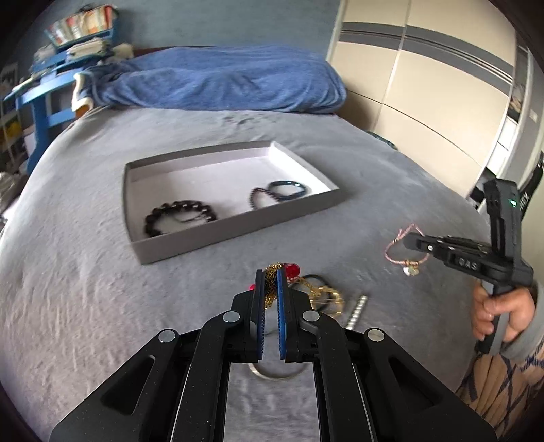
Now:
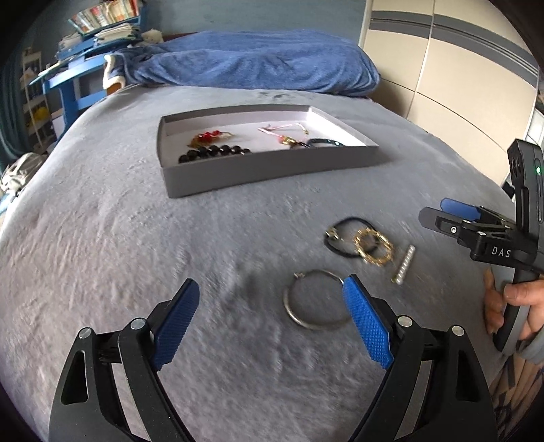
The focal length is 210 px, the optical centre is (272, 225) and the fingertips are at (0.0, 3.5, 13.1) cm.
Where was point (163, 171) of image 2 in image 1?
[131, 241]
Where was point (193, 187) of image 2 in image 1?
[160, 256]
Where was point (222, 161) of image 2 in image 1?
[184, 232]
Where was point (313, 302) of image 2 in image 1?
[272, 359]
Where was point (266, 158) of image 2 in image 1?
[226, 223]
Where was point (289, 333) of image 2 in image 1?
[254, 385]
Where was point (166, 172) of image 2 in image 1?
[134, 245]
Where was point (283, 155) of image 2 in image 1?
[241, 217]
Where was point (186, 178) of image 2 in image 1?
[153, 249]
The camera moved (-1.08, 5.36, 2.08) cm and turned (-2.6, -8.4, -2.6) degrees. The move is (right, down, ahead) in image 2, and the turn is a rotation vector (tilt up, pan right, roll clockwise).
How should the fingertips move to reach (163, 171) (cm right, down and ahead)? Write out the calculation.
In image 1: (131, 241)
Lens distortion: too large to triangulate
Depth by eye ≈ 16.3 cm
Right of the camera ≈ -9.6 cm
Down from the camera ≈ -4.7 cm
Offset = (right, down, depth) − fingertips = (-9.6, -4.7, 16.3) − (0.0, 3.5, 13.1) = (-9.6, -8.2, 3.2) cm
Between the fingers? no
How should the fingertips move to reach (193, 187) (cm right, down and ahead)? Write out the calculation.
In image 1: (160, 256)
Lens distortion: too large to triangulate
Depth by eye ≈ 19.0 cm
Right of the camera ≈ -7.6 cm
Down from the camera ≈ -3.6 cm
Offset = (right, down, depth) − fingertips = (-7.6, -3.6, 19.0) − (0.0, 3.5, 13.1) = (-7.6, -7.1, 5.9) cm
Between the fingers? no
